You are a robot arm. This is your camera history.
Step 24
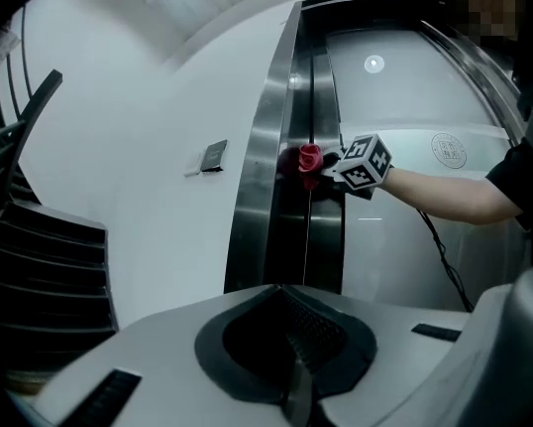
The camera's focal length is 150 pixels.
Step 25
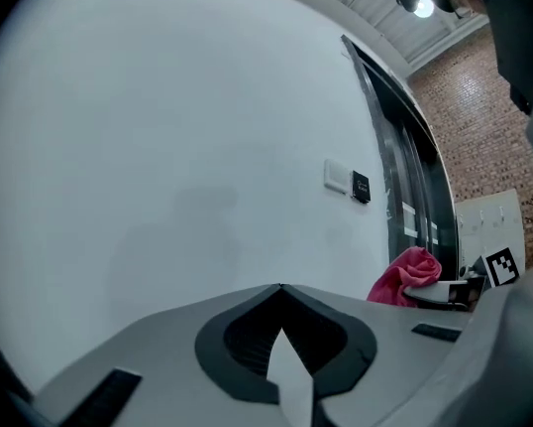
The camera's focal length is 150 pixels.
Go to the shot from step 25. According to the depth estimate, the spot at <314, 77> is 45.2 centimetres from the camera.
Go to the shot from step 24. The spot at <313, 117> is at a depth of 45.7 centimetres.
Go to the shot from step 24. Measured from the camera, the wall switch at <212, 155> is 44.1 centimetres away.
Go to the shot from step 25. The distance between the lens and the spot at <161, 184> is 24.0 centimetres.
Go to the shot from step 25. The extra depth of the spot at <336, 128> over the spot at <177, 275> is 20.1 centimetres.
